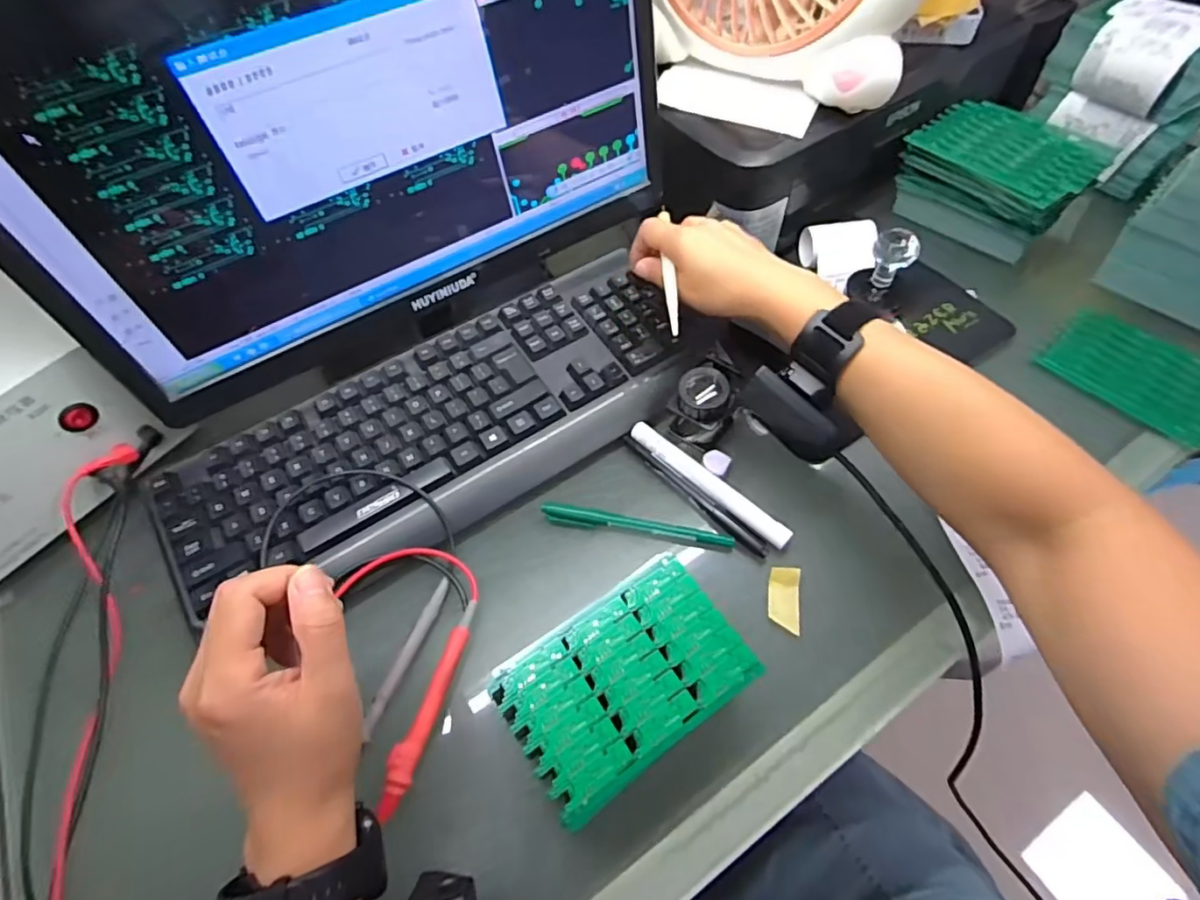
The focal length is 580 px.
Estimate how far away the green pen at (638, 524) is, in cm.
42.3
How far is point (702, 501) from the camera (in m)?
0.43
